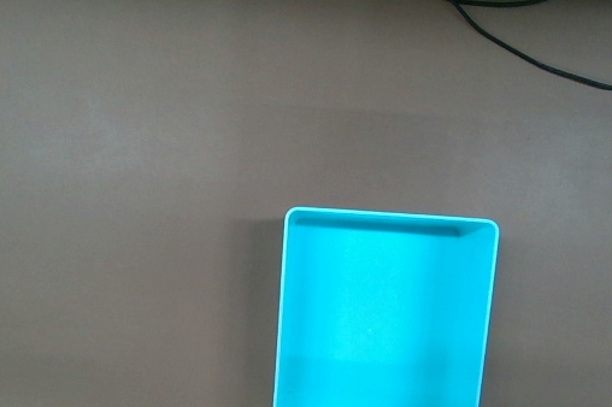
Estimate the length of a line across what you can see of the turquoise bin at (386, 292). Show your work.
Physical span ≈ 26.2 cm
Edges: (278, 338), (485, 353)
Span in pixels = √((485 - 278)² + (353 - 338)²) = 208 px
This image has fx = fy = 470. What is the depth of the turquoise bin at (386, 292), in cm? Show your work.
Distance = focal length · physical span / span in pixels = 470 · 26.2 / 208 = 59.2 cm
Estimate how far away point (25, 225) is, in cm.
63.9
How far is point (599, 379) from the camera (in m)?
0.631
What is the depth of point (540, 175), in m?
0.608
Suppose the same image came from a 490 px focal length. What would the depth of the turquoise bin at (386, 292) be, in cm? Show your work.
Distance = focal length · physical span / span in pixels = 490 · 26.2 / 208 = 61.7 cm
